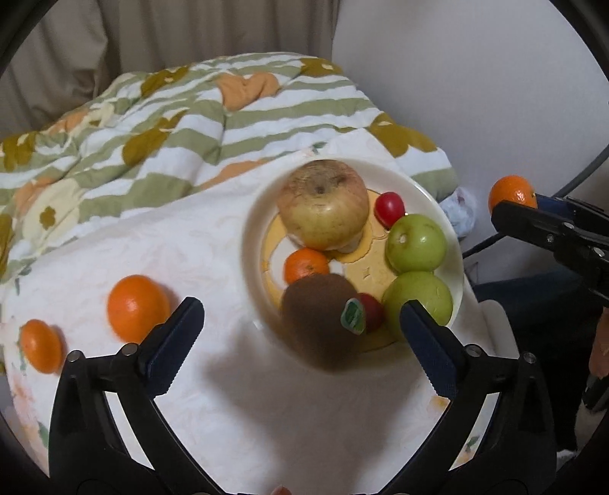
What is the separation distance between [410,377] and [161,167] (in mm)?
500

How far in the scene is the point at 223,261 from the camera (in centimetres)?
19.7

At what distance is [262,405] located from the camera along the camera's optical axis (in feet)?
0.466

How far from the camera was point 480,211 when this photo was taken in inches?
22.44

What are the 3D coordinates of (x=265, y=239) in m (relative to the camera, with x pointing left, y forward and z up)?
(0.032, 0.201, -0.005)

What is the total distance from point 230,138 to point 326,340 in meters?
0.567

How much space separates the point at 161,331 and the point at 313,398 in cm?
13.3

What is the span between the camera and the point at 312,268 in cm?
16.4

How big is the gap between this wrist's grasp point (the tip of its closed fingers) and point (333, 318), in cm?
2.2

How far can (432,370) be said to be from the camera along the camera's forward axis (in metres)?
0.070

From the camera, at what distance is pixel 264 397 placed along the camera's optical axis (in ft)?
0.479

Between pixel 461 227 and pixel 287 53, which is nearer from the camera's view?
pixel 461 227

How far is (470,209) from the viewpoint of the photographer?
584 mm

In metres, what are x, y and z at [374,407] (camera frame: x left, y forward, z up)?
(-0.059, 0.146, -0.143)

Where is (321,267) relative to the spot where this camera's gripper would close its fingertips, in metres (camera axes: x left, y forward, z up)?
(-0.014, 0.036, 0.010)

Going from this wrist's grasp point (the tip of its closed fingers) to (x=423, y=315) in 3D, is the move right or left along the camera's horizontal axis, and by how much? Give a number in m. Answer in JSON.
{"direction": "right", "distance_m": 0.054}

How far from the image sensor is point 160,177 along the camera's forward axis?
0.379 m

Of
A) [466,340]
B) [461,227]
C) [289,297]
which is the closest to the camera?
[289,297]

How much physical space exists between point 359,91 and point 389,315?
764mm

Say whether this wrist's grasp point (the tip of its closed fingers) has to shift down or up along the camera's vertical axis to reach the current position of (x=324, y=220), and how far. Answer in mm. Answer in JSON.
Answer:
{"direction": "up", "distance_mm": 43}

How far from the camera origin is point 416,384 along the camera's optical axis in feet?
0.514

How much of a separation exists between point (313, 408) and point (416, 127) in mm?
865

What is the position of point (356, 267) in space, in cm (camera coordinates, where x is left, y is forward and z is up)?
(-4.6, 20.0, -3.0)

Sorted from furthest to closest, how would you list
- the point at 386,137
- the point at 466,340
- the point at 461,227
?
1. the point at 461,227
2. the point at 386,137
3. the point at 466,340

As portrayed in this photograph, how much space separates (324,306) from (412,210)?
156mm

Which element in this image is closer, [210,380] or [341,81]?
[210,380]

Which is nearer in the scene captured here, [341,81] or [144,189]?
[144,189]
